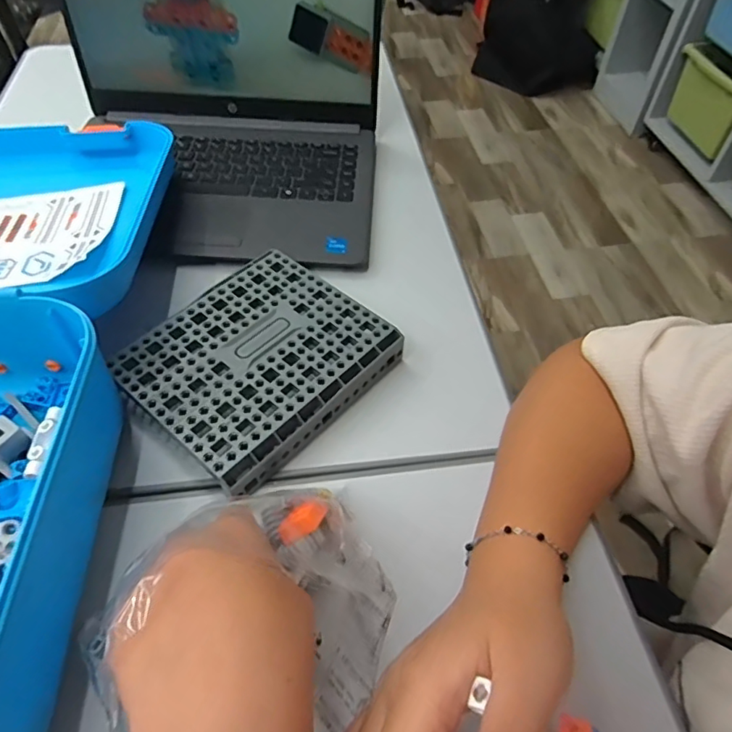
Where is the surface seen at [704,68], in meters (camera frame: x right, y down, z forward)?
(0.862, -0.759, 1.386)

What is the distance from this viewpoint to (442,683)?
0.197 m

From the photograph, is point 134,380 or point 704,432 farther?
point 134,380

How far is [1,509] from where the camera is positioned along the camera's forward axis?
322mm

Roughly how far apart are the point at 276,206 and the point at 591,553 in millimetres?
397

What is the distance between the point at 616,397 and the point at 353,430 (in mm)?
176

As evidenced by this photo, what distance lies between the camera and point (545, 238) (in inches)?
56.47

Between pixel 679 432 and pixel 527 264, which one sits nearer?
pixel 679 432

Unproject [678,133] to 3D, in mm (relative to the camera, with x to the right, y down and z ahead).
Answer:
(872, -649, 1519)

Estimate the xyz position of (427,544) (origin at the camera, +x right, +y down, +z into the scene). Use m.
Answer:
(0.038, 0.110, 0.336)

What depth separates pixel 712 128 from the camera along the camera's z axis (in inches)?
55.15

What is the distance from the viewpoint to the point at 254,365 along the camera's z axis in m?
0.386

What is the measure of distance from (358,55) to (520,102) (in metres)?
1.510

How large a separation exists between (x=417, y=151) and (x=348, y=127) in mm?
82

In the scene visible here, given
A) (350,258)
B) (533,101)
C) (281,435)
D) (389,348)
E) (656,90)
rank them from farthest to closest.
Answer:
(533,101), (656,90), (350,258), (389,348), (281,435)

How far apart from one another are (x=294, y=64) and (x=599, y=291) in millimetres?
1006

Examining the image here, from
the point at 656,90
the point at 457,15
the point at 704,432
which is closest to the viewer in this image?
the point at 704,432

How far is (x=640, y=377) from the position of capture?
0.327 m

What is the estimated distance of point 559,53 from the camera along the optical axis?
186.4 cm

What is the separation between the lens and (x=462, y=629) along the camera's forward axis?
212mm

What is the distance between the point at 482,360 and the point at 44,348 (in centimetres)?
31.9

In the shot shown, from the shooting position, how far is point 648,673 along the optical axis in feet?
0.989
